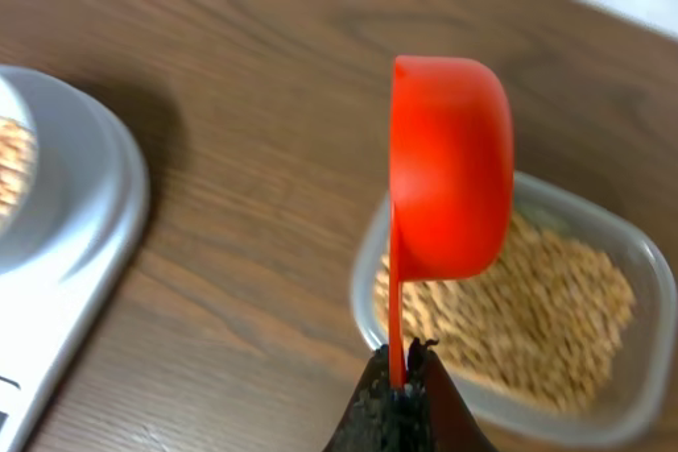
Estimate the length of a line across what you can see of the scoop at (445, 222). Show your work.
Real span: about 2.9 cm
Edge pixels: (391, 222), (508, 222)
Span in the image = 508 - 391 = 117 px
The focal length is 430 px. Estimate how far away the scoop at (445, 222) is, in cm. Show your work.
Distance = focal length * real span / span in the image = 430 * 2.9 / 117 = 10.7 cm
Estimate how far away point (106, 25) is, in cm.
30.3
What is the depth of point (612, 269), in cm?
24.6
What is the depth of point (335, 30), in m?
0.323
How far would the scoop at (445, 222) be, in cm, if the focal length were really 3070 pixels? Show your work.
Distance = focal length * real span / span in the image = 3070 * 2.9 / 117 = 76.1 cm
